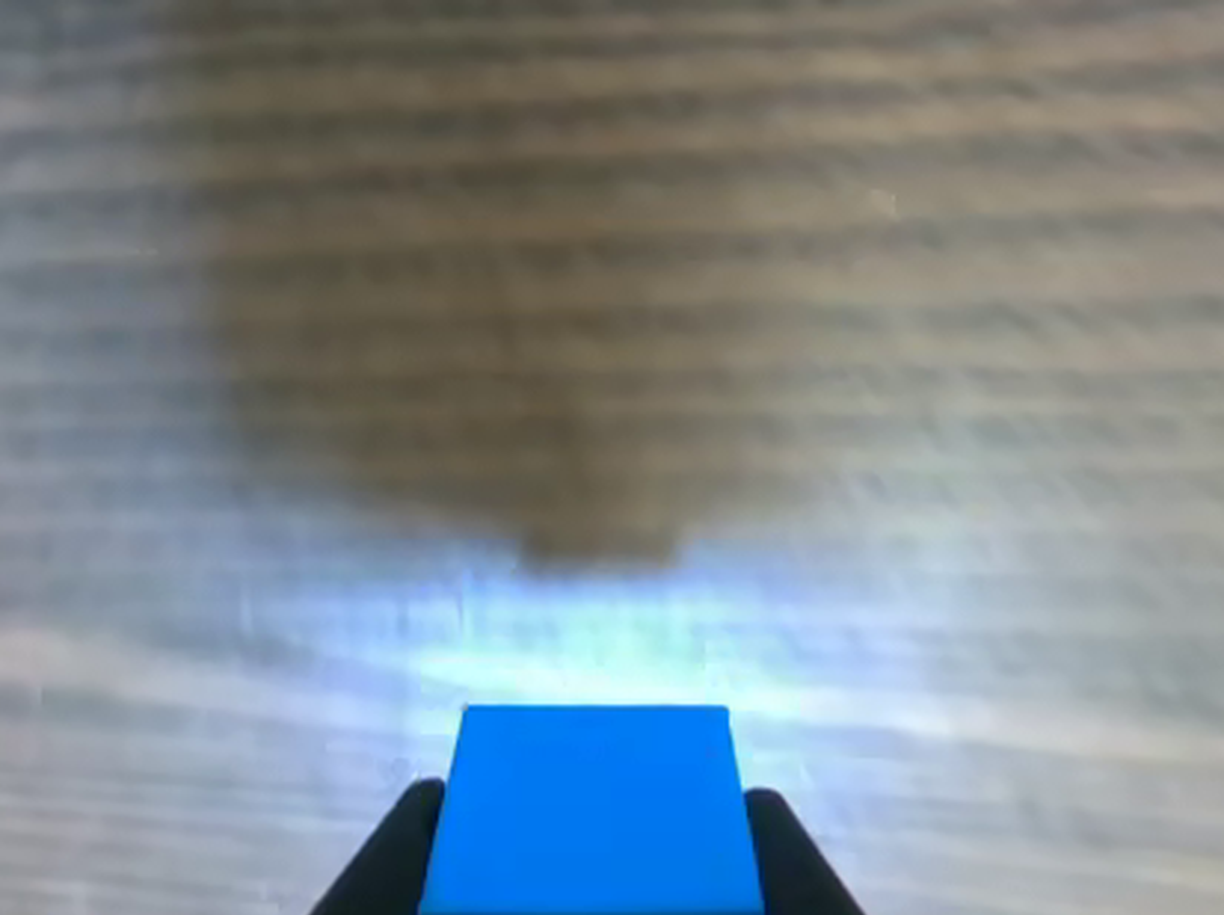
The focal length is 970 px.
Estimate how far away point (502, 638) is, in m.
0.143
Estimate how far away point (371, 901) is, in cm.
7.3
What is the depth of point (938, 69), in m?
0.116
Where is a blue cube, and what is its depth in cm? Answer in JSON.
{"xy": [594, 889], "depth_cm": 7.4}
